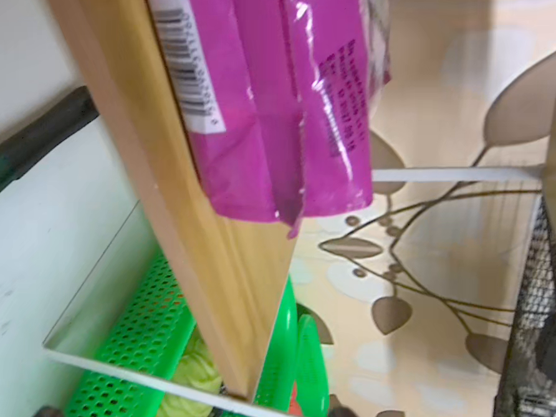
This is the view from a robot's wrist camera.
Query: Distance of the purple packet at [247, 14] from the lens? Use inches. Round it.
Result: Looks like 5 in.
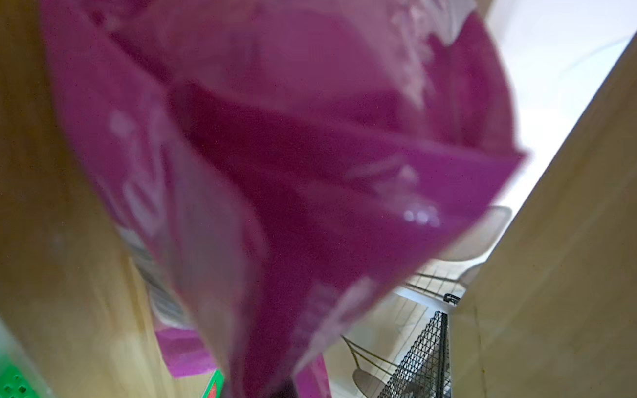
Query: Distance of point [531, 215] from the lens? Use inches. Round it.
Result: Looks like 9 in.
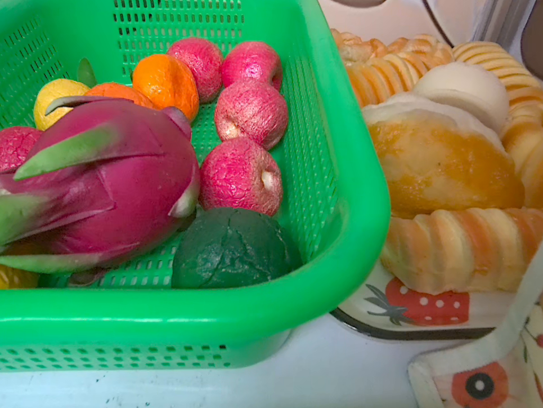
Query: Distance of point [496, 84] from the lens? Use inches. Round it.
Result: Looks like 12 in.
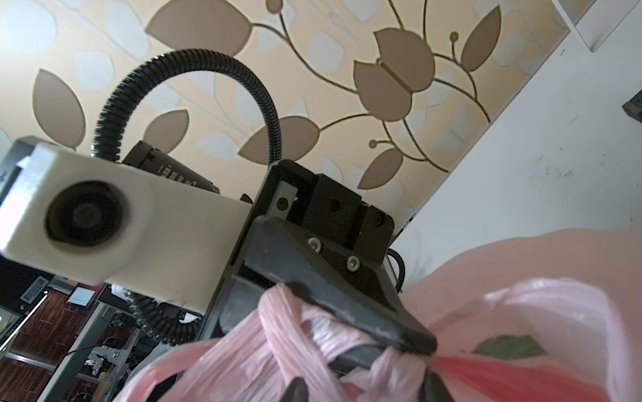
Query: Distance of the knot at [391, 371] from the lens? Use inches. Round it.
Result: Looks like 4 in.
